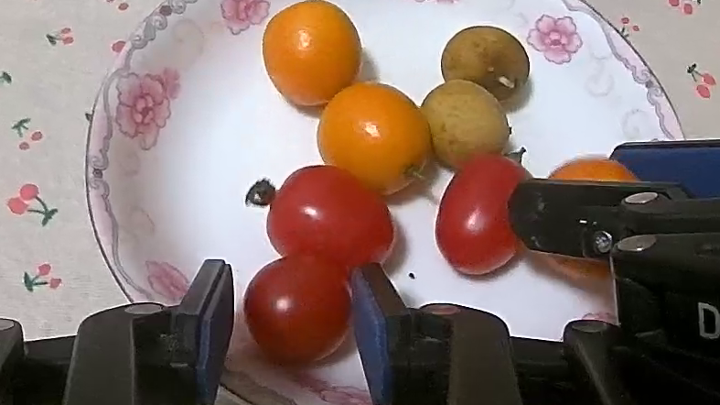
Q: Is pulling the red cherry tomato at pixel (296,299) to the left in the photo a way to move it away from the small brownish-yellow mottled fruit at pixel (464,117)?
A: yes
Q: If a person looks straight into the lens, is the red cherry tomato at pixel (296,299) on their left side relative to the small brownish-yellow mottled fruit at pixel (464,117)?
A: no
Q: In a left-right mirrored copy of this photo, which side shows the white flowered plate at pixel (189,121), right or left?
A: right
